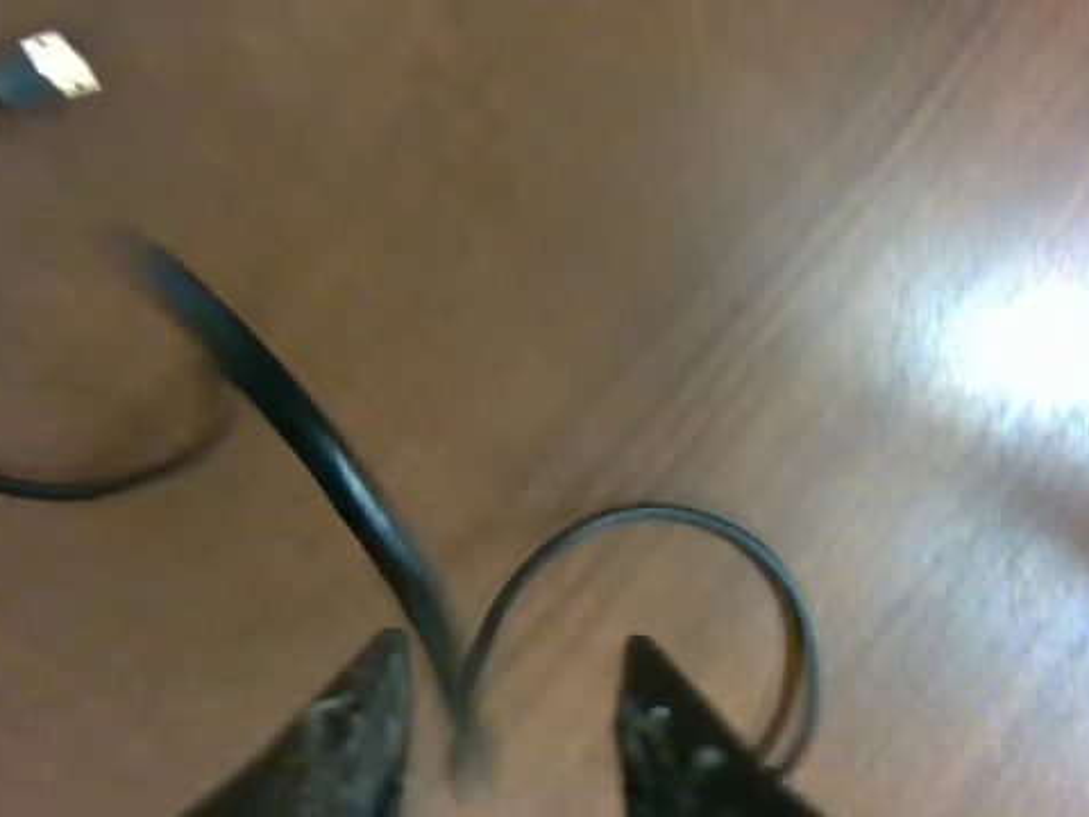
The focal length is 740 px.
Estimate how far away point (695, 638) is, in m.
0.277
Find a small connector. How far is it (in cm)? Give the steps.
Pixel: (41, 76)
Opposite edges: (18, 42), (49, 105)
Span in pixels = √((49 - 18)² + (105 - 42)²) = 70 px
True span ≈ 2.4 cm
Depth = focal length × true span / span in pixels = 740 × 2.4 / 70 = 25.4 cm
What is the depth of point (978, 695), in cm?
29.3
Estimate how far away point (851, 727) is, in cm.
28.5
